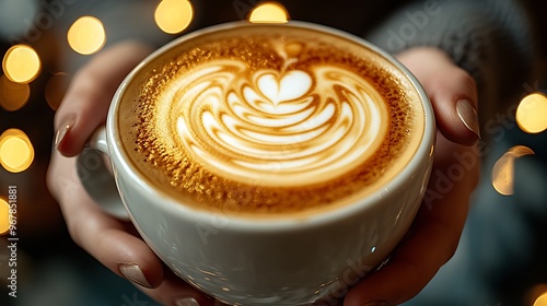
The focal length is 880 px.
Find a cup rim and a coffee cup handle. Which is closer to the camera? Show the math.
Cup rim: at (270, 221), depth ≈ 27.4 cm
Coffee cup handle: at (100, 175), depth ≈ 36.3 cm
Depths: 27.4 < 36.3
Answer: cup rim
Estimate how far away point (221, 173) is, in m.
0.293
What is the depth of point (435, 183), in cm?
37.8
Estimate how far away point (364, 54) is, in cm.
34.1
